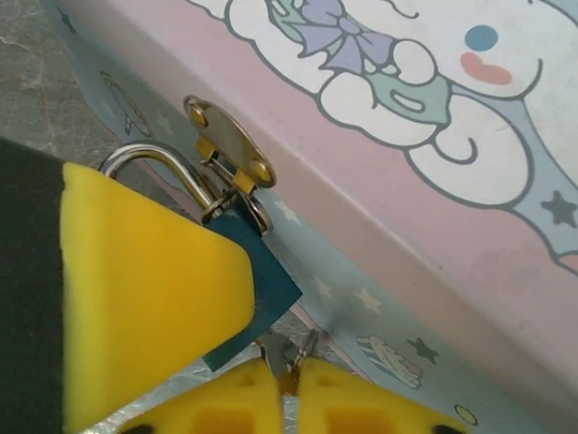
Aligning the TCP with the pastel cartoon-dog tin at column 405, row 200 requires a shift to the right.
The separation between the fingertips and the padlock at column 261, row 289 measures 2.3 centimeters.
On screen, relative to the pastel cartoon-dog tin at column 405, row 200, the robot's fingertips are lower.
